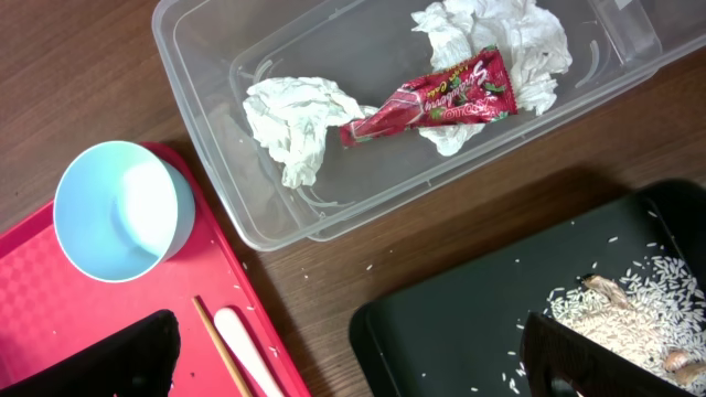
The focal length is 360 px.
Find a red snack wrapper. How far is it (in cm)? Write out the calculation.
Position in the image: (461, 95)
Edges: (341, 134), (508, 78)
Size in the image = √((508 − 341)² + (134 − 78)²) = 176 px
True size ≈ 13.2 cm
Depth = focal length × true size / size in the image = 360 × 13.2 / 176 = 27.0 cm
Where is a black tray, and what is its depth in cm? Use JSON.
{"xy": [435, 335], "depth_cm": 29.9}
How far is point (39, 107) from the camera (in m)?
0.369
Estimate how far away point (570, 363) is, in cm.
7.4
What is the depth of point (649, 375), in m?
0.062
